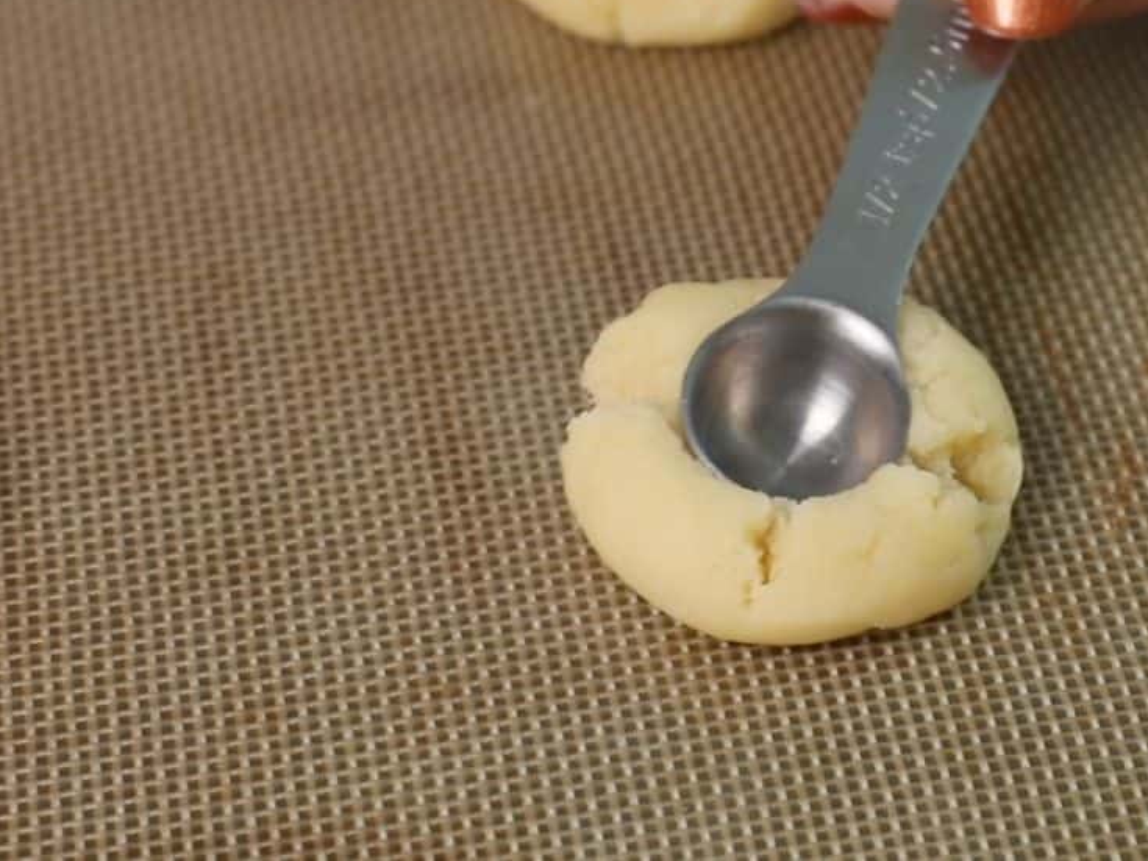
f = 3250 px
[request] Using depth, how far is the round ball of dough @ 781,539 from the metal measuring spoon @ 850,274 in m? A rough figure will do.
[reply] Around 0.03 m, point to point.
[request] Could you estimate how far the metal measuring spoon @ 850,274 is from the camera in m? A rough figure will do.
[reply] It's 0.32 m away.
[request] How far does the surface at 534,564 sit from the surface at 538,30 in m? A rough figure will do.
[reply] It comes to 0.08 m.
